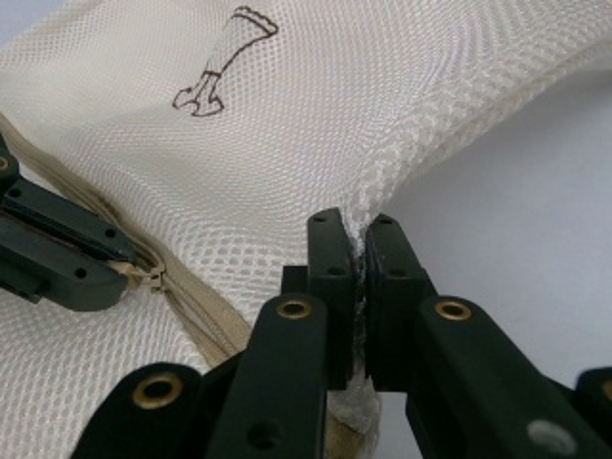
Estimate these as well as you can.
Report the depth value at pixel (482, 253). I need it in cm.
~16.7 cm.
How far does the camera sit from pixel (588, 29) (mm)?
~142 mm.
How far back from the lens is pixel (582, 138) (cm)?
~19.1 cm.
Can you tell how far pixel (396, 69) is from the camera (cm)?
~19.4 cm.
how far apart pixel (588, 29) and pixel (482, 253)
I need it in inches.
~3.4 in.
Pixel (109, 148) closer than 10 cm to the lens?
No.
